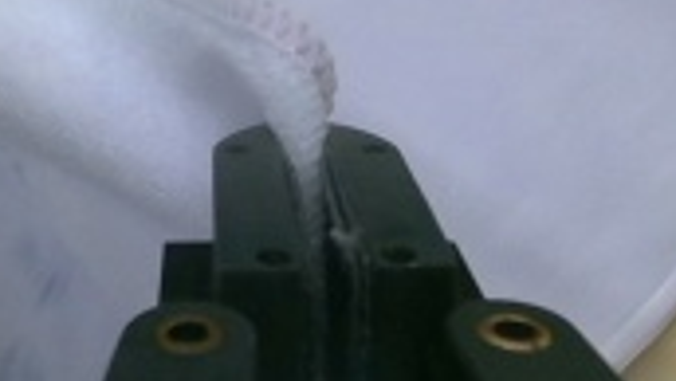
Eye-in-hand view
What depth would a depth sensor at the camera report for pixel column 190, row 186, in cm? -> 13.8 cm
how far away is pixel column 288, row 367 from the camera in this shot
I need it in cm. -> 8.1 cm
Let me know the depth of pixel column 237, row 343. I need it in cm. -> 6.9 cm
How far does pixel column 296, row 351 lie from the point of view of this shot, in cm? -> 8.0 cm
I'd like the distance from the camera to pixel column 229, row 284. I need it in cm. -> 7.8 cm
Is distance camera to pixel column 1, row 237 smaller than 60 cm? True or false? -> true
